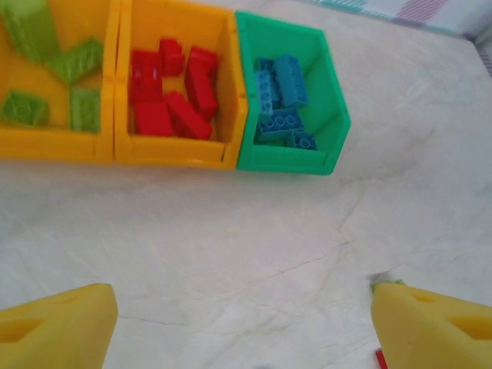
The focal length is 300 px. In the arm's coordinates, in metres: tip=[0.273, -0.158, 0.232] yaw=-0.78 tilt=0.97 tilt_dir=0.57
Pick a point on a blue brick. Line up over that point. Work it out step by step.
Blue brick: at (289, 76)
Going straight down, the gripper lands at: (171, 328)
Gap right in the image ~ 0.107 m
Gap up in the image ~ 0.277 m
Image right, in the arm's axes = (cos(yaw), sin(yaw)) = (cos(-0.78), sin(-0.78)) = (0.711, -0.703)
Image up, in the arm's axes = (-sin(yaw), cos(yaw)) = (0.703, 0.711)
Move = gap right * image right + gap up * image up = 0.107 * (0.711, -0.703) + 0.277 * (0.703, 0.711) = (0.271, 0.122) m
New position = tip + move = (0.273, -0.158) + (0.271, 0.122) = (0.544, -0.036) m
Length of the move = sqrt(0.271**2 + 0.122**2) = 0.297 m
Lined up before the move (within 0.02 m)? 0.297 >= 0.02, so no
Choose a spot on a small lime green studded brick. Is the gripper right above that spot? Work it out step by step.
Small lime green studded brick: at (28, 18)
Going straight down, the gripper lands at: (171, 328)
Gap right in the image ~ -0.165 m
Gap up in the image ~ 0.255 m
Image right, in the arm's axes = (cos(yaw), sin(yaw)) = (cos(-0.78), sin(-0.78)) = (0.711, -0.703)
Image up, in the arm's axes = (-sin(yaw), cos(yaw)) = (0.703, 0.711)
Move = gap right * image right + gap up * image up = -0.165 * (0.711, -0.703) + 0.255 * (0.703, 0.711) = (0.062, 0.297) m
New position = tip + move = (0.273, -0.158) + (0.062, 0.297) = (0.335, 0.139) m
Length of the move = sqrt(0.062**2 + 0.297**2) = 0.303 m
Lined up (within 0.02 m)? 0.303 >= 0.02, so no
